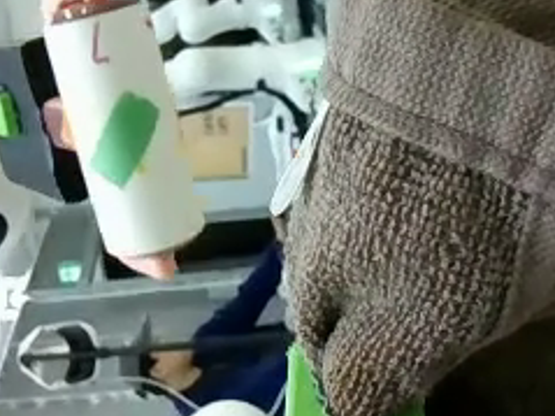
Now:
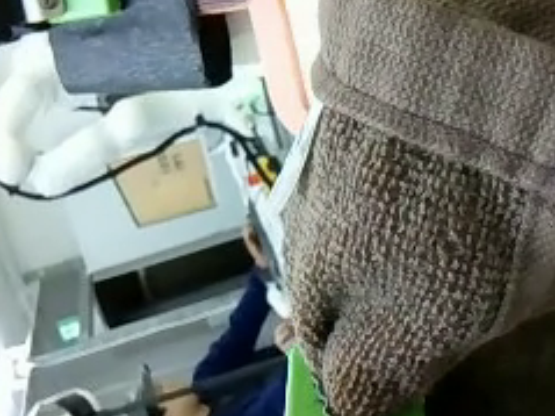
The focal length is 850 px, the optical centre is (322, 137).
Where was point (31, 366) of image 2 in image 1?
[26, 298]
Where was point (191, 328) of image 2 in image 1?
[194, 296]
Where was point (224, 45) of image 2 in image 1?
out of view
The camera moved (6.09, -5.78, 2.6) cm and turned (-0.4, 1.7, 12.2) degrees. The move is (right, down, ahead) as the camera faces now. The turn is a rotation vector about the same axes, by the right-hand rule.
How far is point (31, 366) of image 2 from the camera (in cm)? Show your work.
In image 1: (26, 298)
Lens distortion: too large to triangulate
Depth ≈ 496.7 cm
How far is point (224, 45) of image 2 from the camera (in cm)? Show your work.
In image 1: out of view, so can't triangulate
Depth ≈ 34.8 cm
